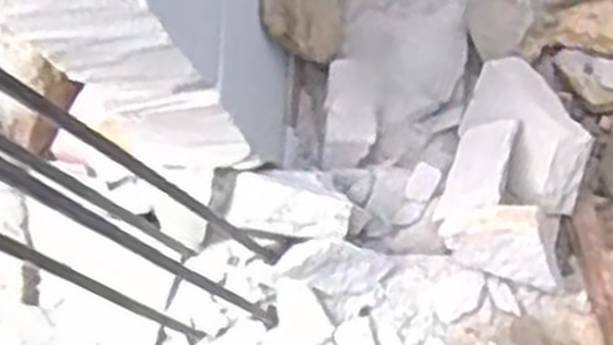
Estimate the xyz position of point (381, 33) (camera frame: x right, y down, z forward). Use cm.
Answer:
(6.6, -12.0, 91.1)

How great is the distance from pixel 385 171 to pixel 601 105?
0.194m

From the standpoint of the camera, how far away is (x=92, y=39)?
1.802 ft

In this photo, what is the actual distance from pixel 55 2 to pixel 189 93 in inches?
5.20

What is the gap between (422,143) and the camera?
0.860 metres

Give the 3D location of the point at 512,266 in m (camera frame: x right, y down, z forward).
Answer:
(0.150, 0.068, 0.747)

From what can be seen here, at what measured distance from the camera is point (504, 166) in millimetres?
767

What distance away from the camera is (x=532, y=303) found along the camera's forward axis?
0.763 metres

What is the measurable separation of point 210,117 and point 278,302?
17.0cm

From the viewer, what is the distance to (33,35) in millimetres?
550

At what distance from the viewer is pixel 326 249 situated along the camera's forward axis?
2.455 ft

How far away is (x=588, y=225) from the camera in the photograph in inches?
31.39

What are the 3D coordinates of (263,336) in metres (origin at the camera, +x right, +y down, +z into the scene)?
(-0.031, 0.122, 0.782)

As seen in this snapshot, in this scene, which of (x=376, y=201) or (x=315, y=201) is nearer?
(x=315, y=201)

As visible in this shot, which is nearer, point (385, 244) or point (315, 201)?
point (315, 201)

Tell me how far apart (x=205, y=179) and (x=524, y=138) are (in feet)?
0.777

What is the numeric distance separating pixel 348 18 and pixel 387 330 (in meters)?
0.302

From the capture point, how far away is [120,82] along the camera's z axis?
624 mm

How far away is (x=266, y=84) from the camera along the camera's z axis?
30.96 inches

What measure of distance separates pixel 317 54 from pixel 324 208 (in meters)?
0.159
